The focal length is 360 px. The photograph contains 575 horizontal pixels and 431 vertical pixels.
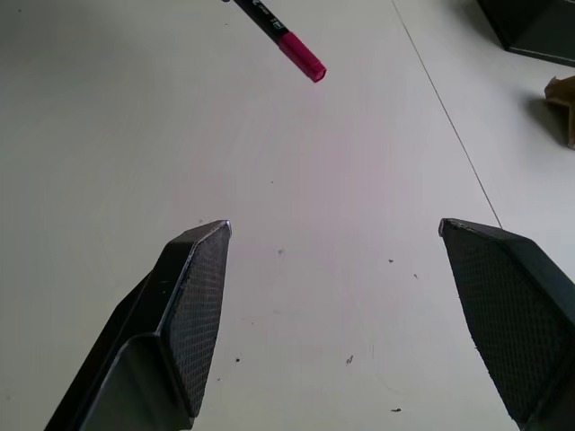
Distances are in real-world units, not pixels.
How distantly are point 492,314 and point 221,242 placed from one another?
0.07 m

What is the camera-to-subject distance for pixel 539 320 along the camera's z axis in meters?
0.06

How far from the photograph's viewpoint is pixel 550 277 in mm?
64

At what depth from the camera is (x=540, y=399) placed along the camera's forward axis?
0.06 meters

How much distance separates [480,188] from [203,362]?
1.002 feet

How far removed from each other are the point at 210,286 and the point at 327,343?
0.14 m

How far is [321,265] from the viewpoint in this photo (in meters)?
0.23

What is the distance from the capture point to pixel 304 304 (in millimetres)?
210

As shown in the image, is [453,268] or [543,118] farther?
[543,118]

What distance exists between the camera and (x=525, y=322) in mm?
65

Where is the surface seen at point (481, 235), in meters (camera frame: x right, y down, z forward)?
(0.045, 0.005, 0.080)

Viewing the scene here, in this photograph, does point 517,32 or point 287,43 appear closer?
point 287,43

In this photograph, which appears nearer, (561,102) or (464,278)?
(464,278)

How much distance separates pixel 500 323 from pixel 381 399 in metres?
0.14

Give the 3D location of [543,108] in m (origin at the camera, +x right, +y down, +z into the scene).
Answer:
(0.301, -0.123, 0.406)

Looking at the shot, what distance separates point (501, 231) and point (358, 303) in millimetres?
147

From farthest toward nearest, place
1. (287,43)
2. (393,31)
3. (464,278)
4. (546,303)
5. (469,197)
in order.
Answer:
(393,31)
(469,197)
(287,43)
(464,278)
(546,303)

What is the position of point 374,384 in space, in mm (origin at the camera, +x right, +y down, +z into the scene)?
(51, 96, 196)

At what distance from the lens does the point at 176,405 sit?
0.07m

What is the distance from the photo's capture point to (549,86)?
0.40 metres

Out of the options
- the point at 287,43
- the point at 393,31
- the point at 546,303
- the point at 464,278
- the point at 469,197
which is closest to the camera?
the point at 546,303

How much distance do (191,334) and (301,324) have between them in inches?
5.66

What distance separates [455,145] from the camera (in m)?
0.33
